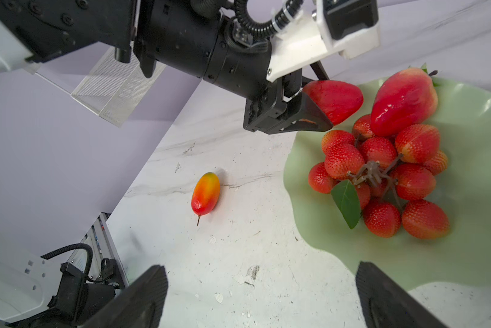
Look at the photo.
For alignment with the oblong fruit seen at 205,193, the direction of travel is left.
The side offset from the fingertips to the fruit bowl seen at 489,157 works out to 21.7 cm to the right.
The forward distance from the fingertips along the approach axis to the fruit bowl seen at 489,157 is 10.4 cm.
